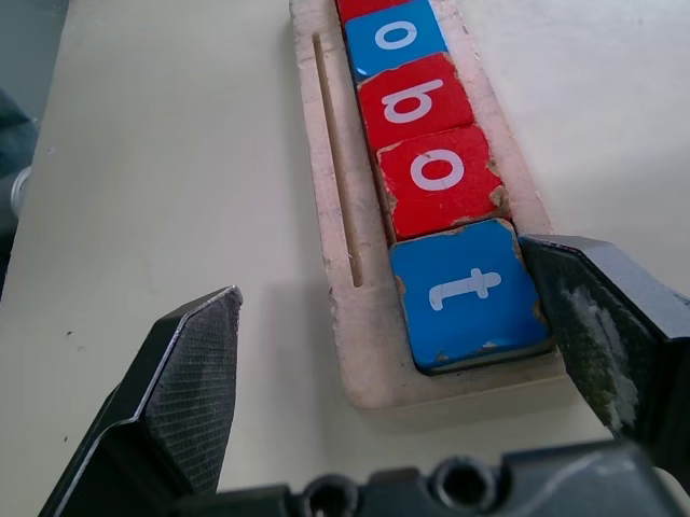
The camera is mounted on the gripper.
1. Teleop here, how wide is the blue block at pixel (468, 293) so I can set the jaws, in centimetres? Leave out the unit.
3.0
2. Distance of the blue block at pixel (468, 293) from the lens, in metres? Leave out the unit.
0.099
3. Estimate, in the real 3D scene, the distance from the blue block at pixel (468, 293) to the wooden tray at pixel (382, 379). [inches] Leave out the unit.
1.1
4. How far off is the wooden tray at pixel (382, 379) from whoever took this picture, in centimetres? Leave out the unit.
9.8
